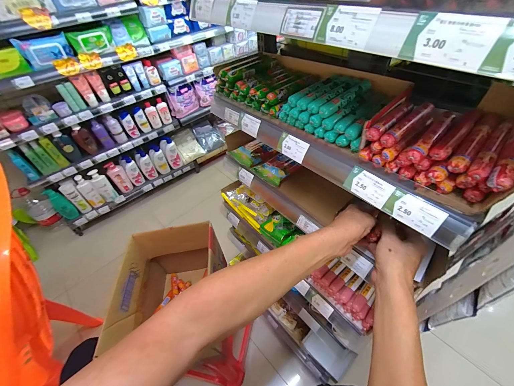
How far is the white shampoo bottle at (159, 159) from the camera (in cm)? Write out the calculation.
Opposite edges: (151, 144), (165, 173)
Actual size ~ 22.6 cm
Size in the image = sqrt((165 - 151)**2 + (173 - 144)**2) = 32 px
Focal length ~ 230 px
Distance from the camera = focal length * actual size / size in the image = 230 * 22.6 / 32 = 162.4 cm
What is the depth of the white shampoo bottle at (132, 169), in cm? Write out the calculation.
Opposite edges: (123, 156), (141, 185)
Actual size ~ 21.6 cm
Size in the image = sqrt((141 - 123)**2 + (185 - 156)**2) = 34 px
Distance from the camera = focal length * actual size / size in the image = 230 * 21.6 / 34 = 146.1 cm
